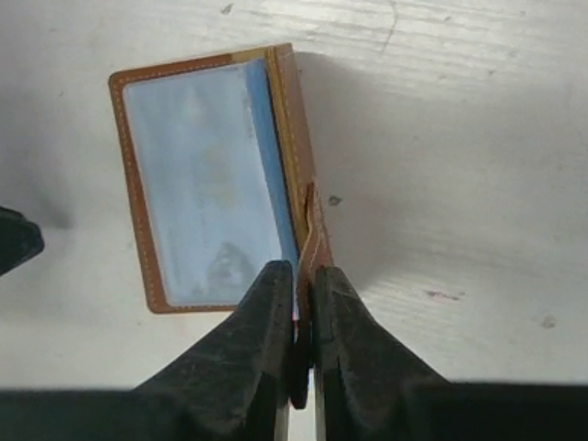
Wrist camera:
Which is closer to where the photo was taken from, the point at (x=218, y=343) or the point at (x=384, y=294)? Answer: point at (x=218, y=343)
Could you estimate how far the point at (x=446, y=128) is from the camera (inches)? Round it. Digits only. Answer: 10
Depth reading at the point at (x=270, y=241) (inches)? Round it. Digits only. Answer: 7
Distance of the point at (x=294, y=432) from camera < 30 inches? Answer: Yes
